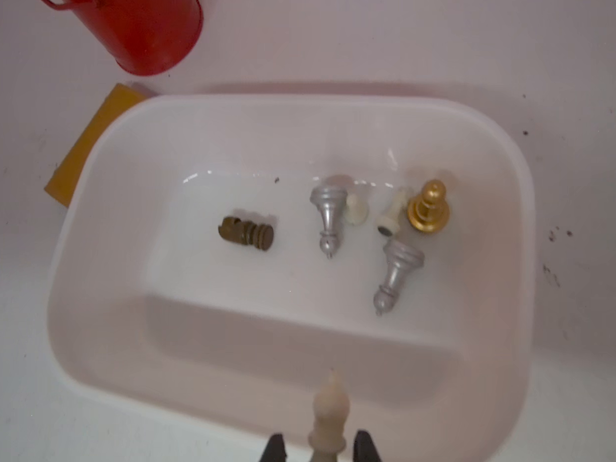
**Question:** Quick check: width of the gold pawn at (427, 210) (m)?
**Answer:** 0.024 m, roughly.

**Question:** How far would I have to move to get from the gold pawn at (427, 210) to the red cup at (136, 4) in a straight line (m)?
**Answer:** The distance is about 0.267 m.

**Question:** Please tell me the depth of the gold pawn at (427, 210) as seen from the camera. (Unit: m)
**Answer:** 0.208 m.

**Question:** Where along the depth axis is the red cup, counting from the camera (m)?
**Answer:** Looks like 0.259 m.

